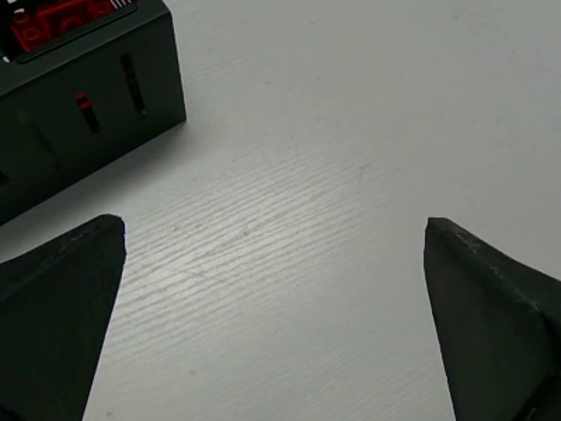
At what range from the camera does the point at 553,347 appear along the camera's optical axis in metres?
0.076

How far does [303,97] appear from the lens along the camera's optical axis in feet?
1.413

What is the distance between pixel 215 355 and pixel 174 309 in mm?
41

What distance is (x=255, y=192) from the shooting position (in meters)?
0.403

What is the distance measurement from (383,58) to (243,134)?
0.449 ft

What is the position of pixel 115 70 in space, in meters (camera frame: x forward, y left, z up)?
(0.309, 0.094, 0.079)

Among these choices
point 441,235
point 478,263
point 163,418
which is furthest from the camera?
point 163,418

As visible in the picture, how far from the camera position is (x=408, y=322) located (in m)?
0.384

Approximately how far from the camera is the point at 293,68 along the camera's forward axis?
17.27 inches

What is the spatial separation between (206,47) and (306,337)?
238 millimetres

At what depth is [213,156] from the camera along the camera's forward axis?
16.11 inches

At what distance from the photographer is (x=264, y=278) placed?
384mm

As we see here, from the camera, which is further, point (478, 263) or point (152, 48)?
point (152, 48)

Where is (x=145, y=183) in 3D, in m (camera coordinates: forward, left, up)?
(0.398, 0.097, 0.020)

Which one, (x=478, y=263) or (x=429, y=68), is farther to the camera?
(x=429, y=68)

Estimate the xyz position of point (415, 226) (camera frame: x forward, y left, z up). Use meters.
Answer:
(0.405, -0.100, -0.012)

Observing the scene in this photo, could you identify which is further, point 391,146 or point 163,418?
point 391,146

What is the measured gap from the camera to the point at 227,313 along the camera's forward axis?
37.5cm

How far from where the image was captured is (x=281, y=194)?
1.327 ft

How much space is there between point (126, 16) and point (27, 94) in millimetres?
66

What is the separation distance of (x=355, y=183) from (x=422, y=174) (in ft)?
0.176

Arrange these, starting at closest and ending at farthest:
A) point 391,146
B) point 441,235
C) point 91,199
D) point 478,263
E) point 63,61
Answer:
point 478,263, point 441,235, point 63,61, point 91,199, point 391,146

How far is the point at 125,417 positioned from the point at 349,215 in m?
0.199
